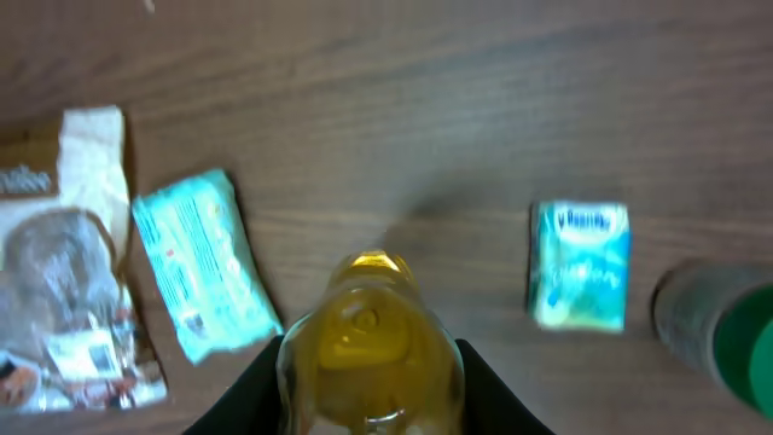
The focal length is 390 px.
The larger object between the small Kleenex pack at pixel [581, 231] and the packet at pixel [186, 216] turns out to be the packet.
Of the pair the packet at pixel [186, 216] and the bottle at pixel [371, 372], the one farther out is the packet.
